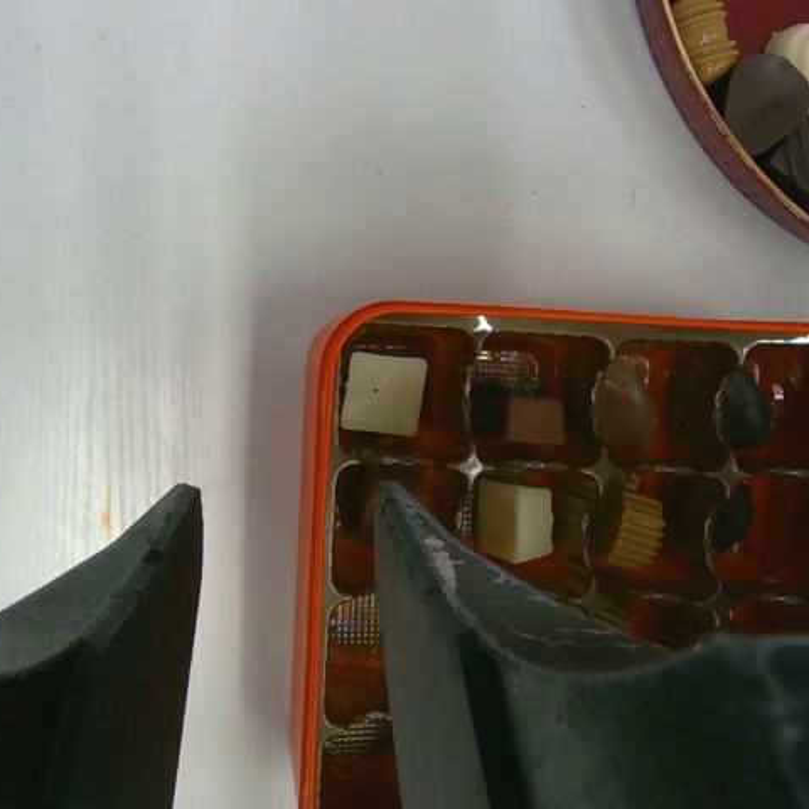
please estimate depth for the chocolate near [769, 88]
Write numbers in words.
twenty-five centimetres
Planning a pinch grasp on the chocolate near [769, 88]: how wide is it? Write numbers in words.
three centimetres
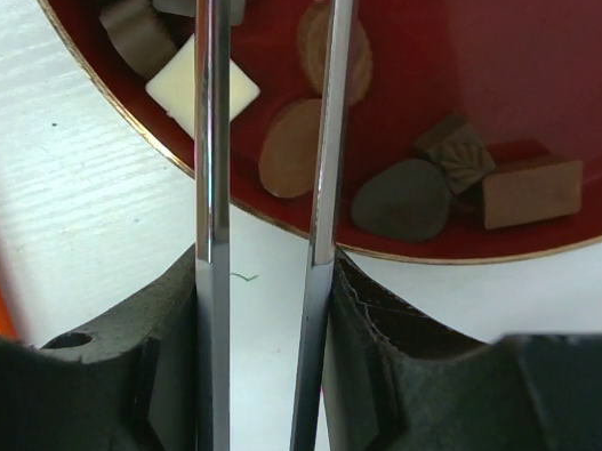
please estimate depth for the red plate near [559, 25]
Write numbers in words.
seventeen centimetres
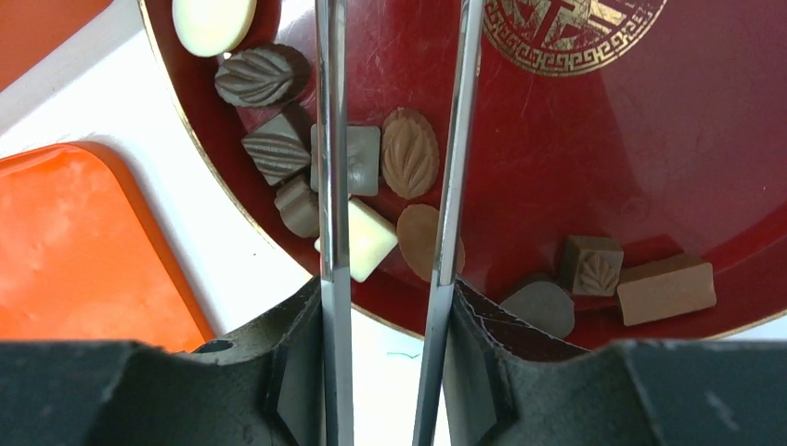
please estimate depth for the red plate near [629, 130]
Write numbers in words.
sixteen centimetres
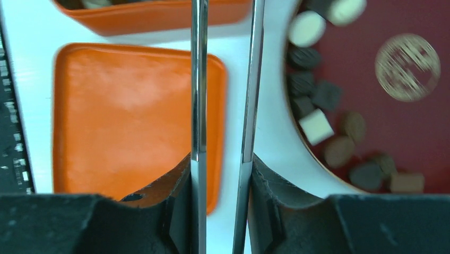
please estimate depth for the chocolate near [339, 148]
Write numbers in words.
twenty-five centimetres
